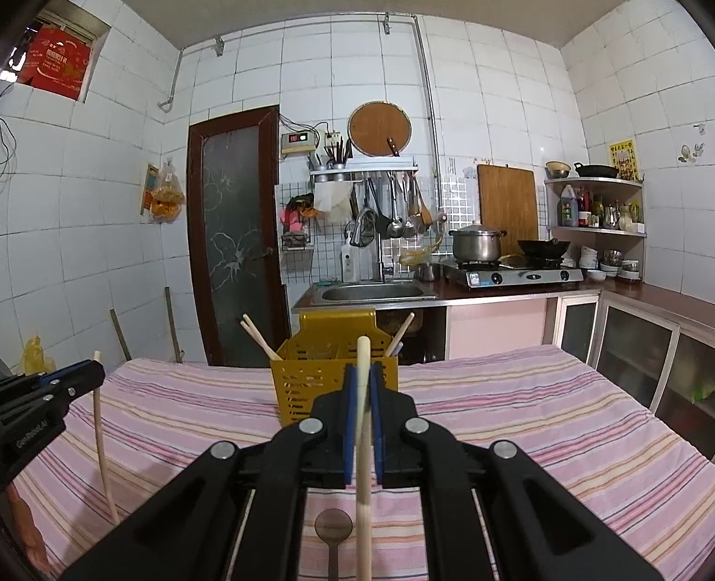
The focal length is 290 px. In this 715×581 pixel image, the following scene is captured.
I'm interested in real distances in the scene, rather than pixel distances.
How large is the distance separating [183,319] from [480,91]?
2.548m

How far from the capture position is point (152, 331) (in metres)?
1.480

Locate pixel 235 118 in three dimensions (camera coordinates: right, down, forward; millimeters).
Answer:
(-785, -1106, 1481)

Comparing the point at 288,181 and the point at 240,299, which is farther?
the point at 240,299

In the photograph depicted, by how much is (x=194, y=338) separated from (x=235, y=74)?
186.9 cm

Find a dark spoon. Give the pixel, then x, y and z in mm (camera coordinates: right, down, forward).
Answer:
(333,534), at (-24, 229, 196)

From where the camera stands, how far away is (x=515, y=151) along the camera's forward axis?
4.976ft

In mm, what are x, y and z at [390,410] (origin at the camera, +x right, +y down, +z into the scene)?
(11, 40, 89)

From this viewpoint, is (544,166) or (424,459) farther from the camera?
(544,166)

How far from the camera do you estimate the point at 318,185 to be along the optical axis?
1.419 m

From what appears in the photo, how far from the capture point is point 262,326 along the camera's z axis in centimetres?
174.7

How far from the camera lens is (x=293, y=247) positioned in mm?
1479

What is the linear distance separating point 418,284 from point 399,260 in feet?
0.741

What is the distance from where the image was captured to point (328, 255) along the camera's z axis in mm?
1636

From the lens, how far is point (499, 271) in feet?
3.802

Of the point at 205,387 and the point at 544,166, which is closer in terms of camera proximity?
the point at 205,387

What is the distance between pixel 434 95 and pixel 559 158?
100.2 cm

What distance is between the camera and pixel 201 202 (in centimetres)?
159.3
